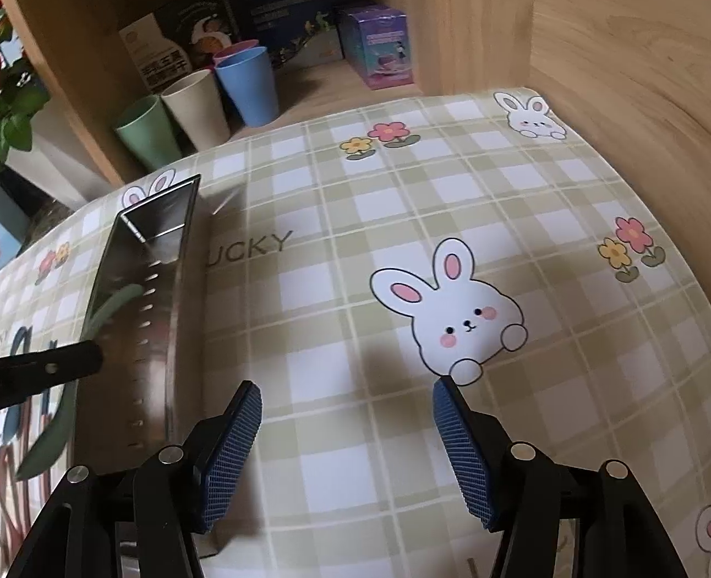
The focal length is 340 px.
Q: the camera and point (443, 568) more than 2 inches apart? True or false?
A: true
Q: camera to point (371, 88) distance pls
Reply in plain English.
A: Close to 16.9 inches.
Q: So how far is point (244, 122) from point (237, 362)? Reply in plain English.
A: Around 14.9 inches, point to point.
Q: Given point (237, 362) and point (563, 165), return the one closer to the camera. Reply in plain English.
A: Point (237, 362).
